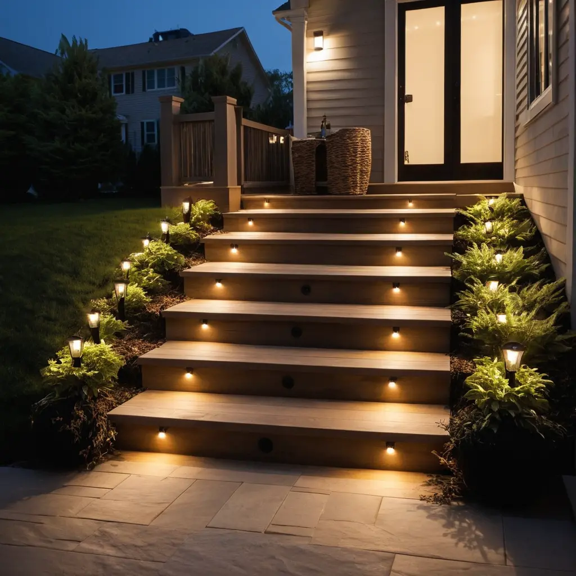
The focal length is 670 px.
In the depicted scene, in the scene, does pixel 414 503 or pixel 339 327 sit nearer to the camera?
pixel 414 503

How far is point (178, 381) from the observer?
4.46 meters

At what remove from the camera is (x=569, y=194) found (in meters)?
4.14

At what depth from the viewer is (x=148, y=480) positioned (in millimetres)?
3619

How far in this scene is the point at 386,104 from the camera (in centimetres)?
812

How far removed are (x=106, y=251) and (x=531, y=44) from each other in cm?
436

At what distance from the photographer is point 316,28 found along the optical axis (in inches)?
324

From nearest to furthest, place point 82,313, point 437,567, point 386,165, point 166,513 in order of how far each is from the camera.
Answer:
point 437,567 → point 166,513 → point 82,313 → point 386,165

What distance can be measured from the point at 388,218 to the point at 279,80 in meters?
32.4

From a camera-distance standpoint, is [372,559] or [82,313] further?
[82,313]

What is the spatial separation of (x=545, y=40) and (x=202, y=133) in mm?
3475

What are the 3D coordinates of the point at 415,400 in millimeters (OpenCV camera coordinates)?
(786, 693, 4094)

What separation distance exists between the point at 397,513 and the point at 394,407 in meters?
0.96

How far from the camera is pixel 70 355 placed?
414cm

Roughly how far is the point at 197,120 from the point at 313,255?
2.27 m

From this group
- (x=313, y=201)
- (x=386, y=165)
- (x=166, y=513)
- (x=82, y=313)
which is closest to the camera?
(x=166, y=513)

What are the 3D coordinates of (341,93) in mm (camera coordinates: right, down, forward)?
(666, -2410, 8266)

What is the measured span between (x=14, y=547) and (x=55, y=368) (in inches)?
51.4

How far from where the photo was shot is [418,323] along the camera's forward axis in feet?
14.5

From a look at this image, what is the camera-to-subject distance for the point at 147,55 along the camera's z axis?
22.9 m

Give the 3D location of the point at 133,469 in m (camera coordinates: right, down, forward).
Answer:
(-0.88, 1.03, 3.78)

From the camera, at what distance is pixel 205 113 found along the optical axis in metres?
6.89

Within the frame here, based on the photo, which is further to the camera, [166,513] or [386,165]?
[386,165]
